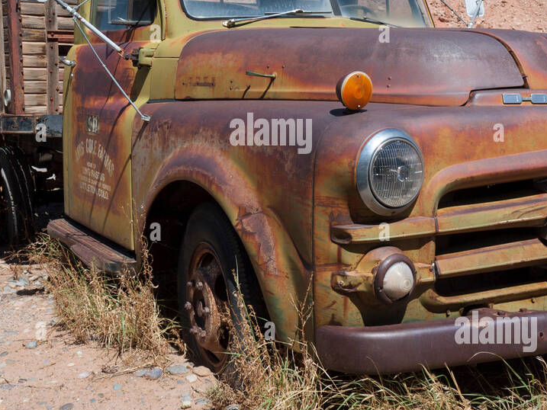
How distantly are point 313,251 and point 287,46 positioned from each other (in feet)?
3.39

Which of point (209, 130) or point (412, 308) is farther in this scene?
point (209, 130)

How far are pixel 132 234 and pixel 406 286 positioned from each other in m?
1.81

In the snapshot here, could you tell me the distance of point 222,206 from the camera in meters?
2.92

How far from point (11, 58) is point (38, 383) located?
8.99 feet

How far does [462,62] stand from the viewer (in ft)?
9.46

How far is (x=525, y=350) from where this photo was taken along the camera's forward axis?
260 centimetres

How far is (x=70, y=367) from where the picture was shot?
12.1ft

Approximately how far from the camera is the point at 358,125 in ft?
8.11

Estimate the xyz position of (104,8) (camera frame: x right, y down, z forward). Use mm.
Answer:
(-1023, -1190, 4258)

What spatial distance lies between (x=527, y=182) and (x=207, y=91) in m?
1.47

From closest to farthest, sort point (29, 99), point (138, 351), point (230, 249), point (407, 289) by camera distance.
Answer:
point (407, 289) → point (230, 249) → point (138, 351) → point (29, 99)

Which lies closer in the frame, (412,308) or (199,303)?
(412,308)

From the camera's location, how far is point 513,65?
2.98 m

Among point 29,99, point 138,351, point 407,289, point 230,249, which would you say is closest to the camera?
point 407,289

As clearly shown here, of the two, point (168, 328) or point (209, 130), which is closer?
point (209, 130)

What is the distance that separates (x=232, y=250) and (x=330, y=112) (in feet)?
2.38

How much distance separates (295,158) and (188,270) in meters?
1.04

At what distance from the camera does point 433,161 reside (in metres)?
2.50

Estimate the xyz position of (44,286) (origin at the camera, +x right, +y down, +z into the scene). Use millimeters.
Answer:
(-1626, 575, 5107)

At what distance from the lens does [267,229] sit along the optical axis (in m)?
2.71

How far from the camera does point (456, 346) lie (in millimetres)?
2525

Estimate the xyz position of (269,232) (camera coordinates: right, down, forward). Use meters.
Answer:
(-0.01, 0.10, 2.70)
